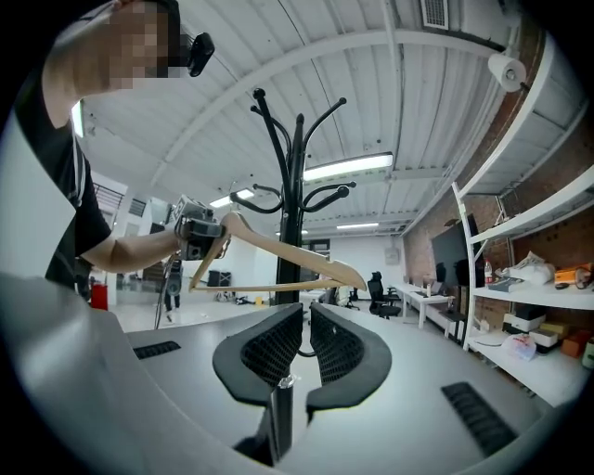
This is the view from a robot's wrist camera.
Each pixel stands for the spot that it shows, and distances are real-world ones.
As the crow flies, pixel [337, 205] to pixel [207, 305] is 4.4 m.
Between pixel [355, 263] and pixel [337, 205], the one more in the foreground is pixel [337, 205].
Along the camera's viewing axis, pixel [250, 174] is 2.4 m out.
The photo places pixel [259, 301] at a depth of 4.1 m.
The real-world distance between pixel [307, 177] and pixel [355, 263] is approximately 3.7 m.
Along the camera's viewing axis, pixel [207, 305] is 3.1 m out.
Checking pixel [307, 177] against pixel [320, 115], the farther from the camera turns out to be pixel [307, 177].
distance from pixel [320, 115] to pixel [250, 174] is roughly 1.6 m
